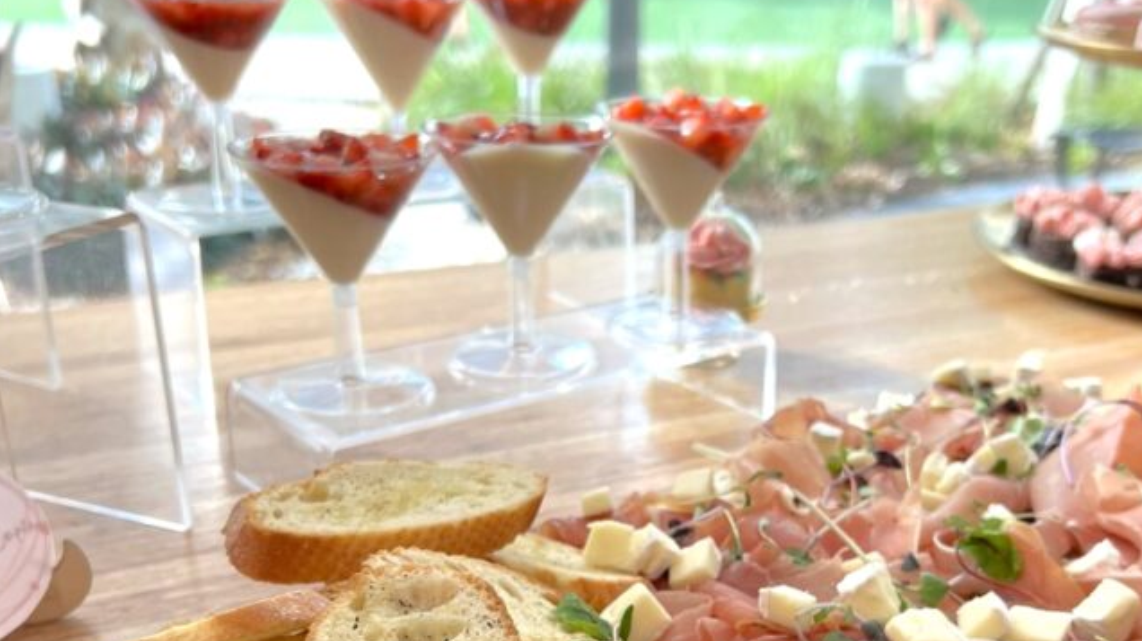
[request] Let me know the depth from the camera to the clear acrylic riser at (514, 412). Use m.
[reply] roughly 0.791 m
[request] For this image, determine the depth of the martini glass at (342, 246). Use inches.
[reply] roughly 27.7 in
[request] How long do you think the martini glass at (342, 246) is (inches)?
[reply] roughly 3.4 in
